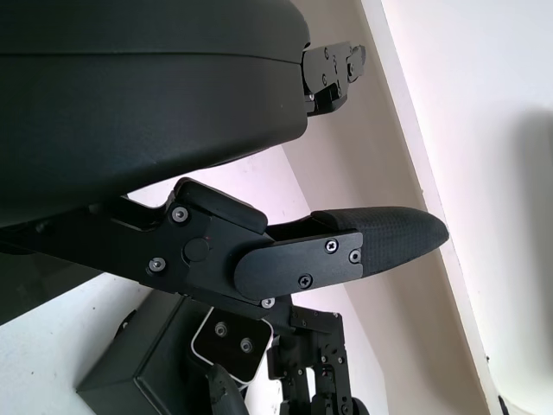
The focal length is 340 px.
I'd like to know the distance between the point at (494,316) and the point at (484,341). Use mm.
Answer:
Just about 57 millimetres.
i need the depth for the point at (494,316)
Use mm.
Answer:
The camera is 595 millimetres from the point at (494,316).
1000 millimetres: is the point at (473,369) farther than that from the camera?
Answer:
No
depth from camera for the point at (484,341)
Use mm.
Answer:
I'd say 618 millimetres.
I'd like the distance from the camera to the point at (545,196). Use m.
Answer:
Around 0.501 metres.
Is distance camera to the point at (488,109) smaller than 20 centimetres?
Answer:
No
